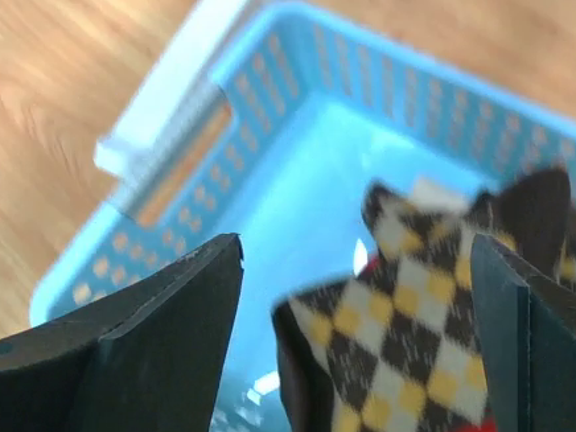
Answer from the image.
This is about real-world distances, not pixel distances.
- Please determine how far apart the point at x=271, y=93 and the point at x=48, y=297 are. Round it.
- 6 in
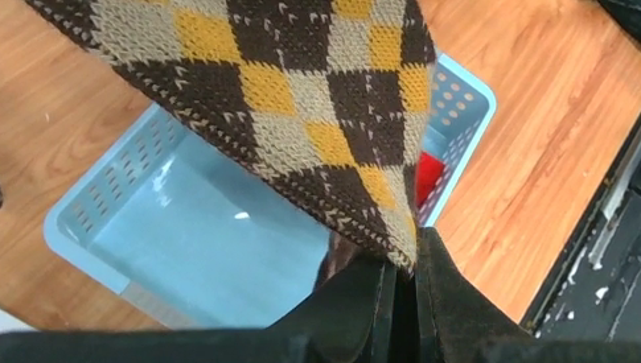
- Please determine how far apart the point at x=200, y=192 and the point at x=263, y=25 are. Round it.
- 15 in
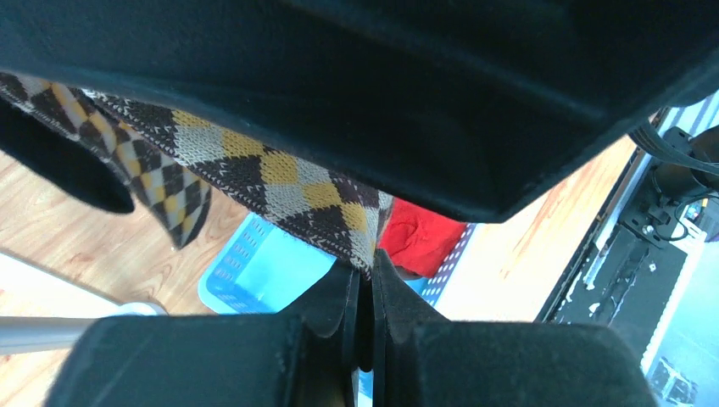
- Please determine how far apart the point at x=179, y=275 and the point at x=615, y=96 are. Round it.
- 18 in
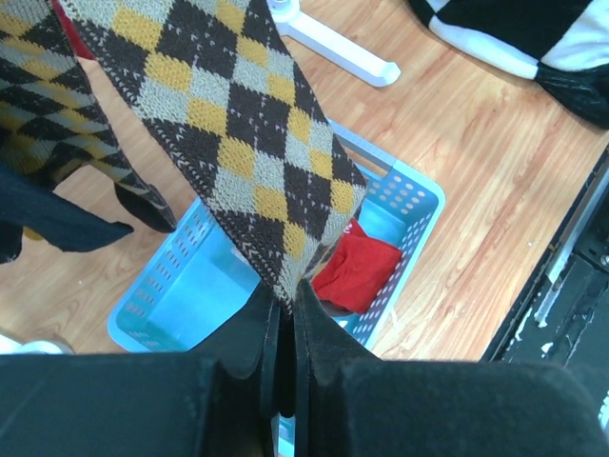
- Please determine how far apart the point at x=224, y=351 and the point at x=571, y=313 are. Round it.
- 21 in
